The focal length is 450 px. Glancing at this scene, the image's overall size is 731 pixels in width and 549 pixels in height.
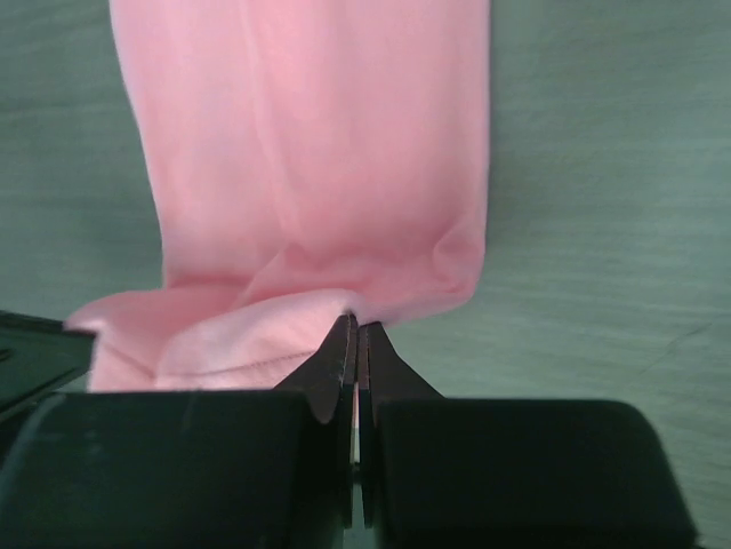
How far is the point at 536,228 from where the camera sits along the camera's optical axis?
0.664 feet

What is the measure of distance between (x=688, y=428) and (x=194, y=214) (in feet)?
0.919

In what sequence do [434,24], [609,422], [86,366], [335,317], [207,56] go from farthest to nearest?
[207,56], [86,366], [434,24], [335,317], [609,422]

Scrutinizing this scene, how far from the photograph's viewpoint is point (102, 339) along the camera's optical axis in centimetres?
20.9

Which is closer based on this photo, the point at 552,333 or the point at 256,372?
the point at 256,372

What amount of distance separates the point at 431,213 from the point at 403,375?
5.14 inches

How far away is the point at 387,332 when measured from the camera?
0.821 feet

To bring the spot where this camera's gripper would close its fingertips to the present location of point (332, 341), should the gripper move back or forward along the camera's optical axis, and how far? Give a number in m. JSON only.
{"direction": "back", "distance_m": 0.033}

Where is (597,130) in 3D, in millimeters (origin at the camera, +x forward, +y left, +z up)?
(181, -94, 58)

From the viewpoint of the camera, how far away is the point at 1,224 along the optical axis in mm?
340

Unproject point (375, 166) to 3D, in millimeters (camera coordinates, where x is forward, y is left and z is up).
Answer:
(214, -4, 51)

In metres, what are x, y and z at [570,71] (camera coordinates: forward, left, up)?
(0.177, -0.081, 0.081)

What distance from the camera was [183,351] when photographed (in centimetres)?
20.5

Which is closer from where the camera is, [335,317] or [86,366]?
[335,317]

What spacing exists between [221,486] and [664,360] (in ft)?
0.744

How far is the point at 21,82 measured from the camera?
28.2 cm

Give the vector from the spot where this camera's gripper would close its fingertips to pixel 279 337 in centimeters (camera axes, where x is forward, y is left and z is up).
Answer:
(2.6, 3.2, -0.7)

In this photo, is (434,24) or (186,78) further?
(186,78)

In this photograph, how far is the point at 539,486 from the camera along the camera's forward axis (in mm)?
31

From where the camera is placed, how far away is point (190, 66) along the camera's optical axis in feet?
0.764

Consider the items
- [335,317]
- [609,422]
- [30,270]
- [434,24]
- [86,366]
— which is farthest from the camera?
[30,270]

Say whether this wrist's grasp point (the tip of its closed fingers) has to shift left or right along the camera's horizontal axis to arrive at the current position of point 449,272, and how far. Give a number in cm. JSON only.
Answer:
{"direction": "right", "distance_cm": 4.2}

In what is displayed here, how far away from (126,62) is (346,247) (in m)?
0.161

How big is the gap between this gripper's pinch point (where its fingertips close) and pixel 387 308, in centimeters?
4.5

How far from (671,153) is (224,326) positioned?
194 mm

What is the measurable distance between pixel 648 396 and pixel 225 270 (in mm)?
232

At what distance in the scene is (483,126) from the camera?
19.2cm
